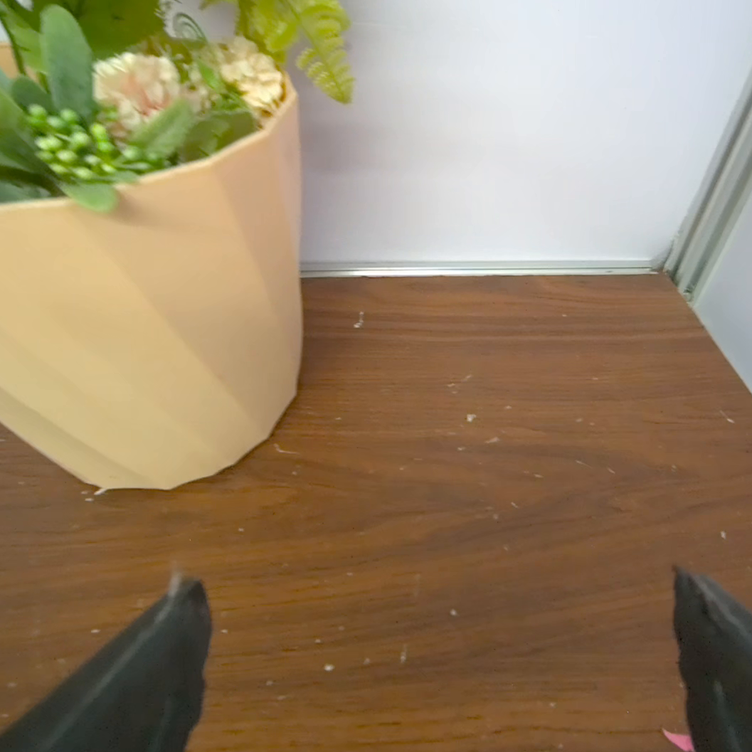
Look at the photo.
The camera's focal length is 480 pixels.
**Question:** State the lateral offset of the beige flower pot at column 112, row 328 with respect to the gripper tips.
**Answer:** Probably 12.5 centimetres left.

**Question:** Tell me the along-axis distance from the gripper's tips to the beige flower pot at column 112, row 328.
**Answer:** 10.7 centimetres.

